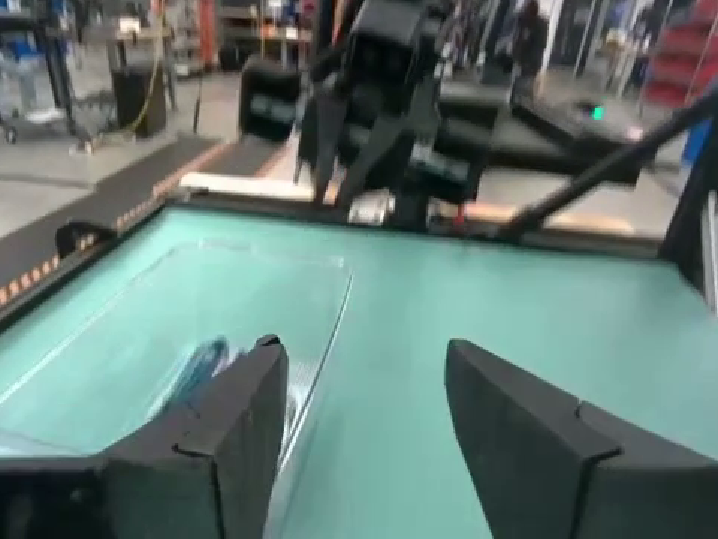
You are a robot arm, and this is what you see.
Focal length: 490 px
Tell me the distance from the viewpoint to pixel (627, 390). 20.1 inches.
Tell me the distance from the viewpoint to pixel (661, 105). 193.3 inches.
Tell me the distance from the viewpoint to pixel (3, 59). 152.0 inches.
Tell me the distance from the viewpoint to pixel (694, 171). 25.3 inches.
Tell me the distance from the viewpoint to pixel (428, 482). 15.0 inches.
